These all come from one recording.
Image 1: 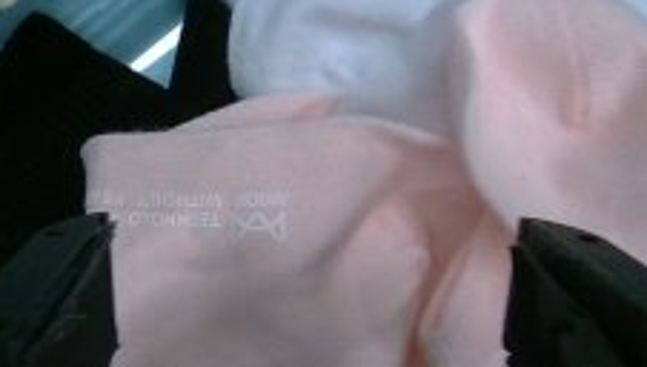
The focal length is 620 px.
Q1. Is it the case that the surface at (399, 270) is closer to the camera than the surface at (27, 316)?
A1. No.

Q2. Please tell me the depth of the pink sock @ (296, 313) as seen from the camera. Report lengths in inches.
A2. Approx. 5.2 inches.

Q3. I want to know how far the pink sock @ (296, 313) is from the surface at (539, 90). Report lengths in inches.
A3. Approx. 2.8 inches.

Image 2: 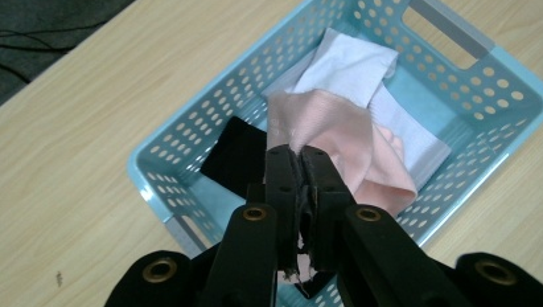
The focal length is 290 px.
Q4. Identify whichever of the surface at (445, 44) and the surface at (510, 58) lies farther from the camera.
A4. The surface at (445, 44).

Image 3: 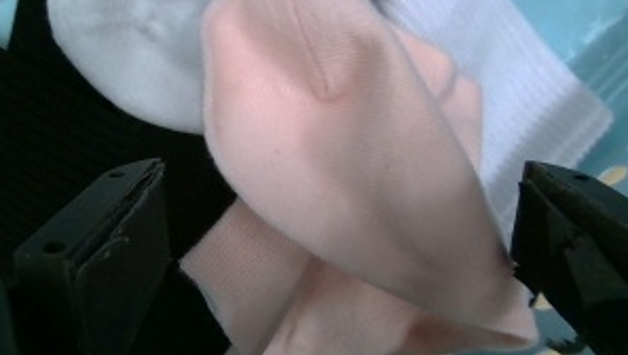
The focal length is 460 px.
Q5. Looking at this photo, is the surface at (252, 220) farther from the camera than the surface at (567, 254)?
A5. Yes.

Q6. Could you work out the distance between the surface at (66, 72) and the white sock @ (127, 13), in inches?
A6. Approx. 1.1 inches.

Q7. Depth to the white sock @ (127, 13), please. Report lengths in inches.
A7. Approx. 4.5 inches.

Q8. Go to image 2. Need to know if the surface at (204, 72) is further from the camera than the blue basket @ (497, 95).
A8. Yes.

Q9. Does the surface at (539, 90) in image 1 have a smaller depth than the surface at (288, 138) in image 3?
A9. No.

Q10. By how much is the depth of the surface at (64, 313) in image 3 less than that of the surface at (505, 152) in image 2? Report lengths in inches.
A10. 6.2 inches.

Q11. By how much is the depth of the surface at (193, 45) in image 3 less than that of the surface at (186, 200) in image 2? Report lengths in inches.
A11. 6.3 inches.

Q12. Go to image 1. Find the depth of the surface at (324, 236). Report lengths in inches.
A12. Approx. 5.1 inches.

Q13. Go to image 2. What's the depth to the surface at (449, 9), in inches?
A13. Approx. 9.8 inches.

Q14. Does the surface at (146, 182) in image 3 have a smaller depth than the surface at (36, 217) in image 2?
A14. Yes.

